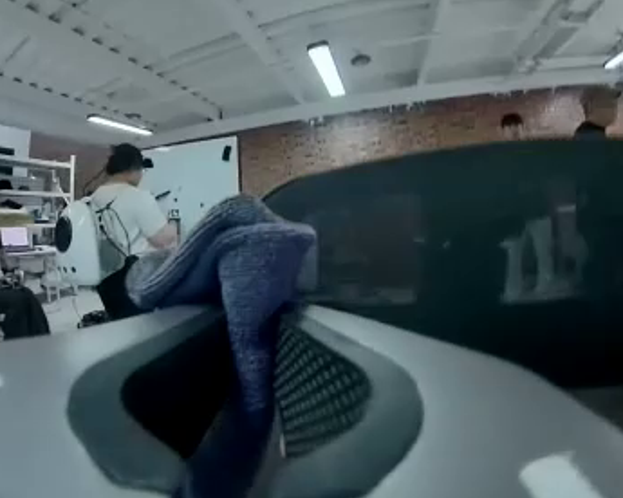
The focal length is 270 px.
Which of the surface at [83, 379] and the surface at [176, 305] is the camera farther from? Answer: surface at [176, 305]
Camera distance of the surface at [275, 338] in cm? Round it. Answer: 10
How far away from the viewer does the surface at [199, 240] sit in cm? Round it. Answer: 9
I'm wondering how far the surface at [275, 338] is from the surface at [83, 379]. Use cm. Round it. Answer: 6
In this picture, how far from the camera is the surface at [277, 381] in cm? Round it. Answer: 11
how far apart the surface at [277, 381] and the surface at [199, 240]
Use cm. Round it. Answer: 6
